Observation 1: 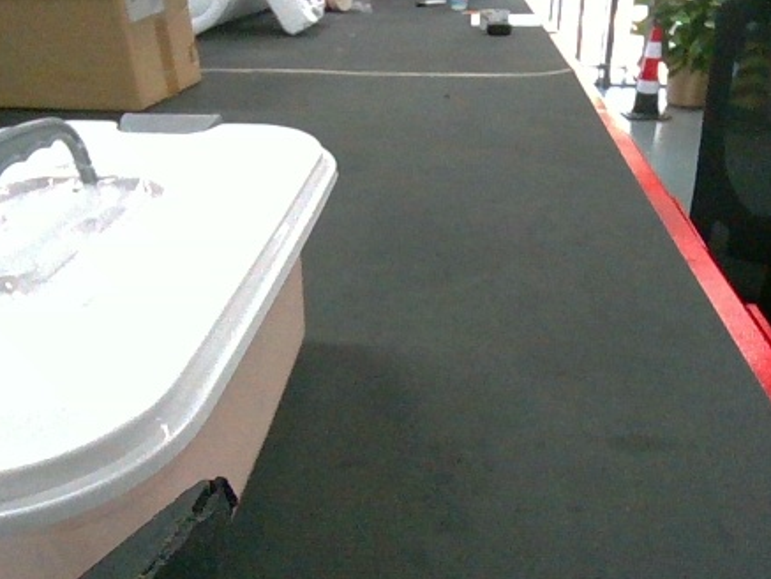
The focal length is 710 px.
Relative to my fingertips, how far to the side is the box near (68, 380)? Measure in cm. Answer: left by 14.2
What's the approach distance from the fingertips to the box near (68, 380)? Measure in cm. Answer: 12.6
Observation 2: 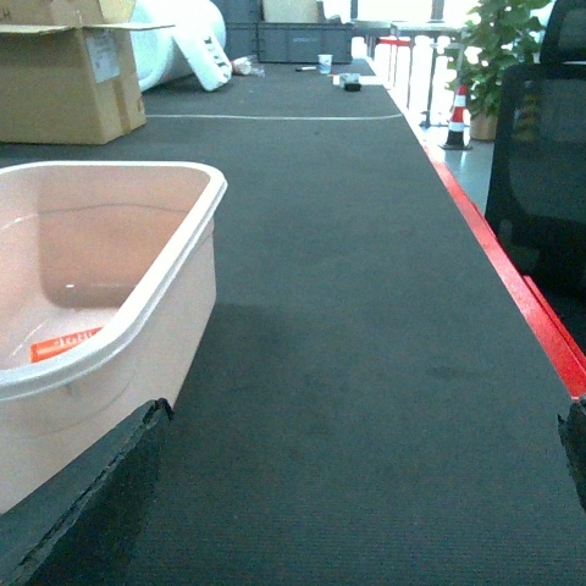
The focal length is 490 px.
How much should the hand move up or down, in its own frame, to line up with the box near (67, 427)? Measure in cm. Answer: down by 11.2
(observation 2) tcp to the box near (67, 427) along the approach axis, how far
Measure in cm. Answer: 10.8
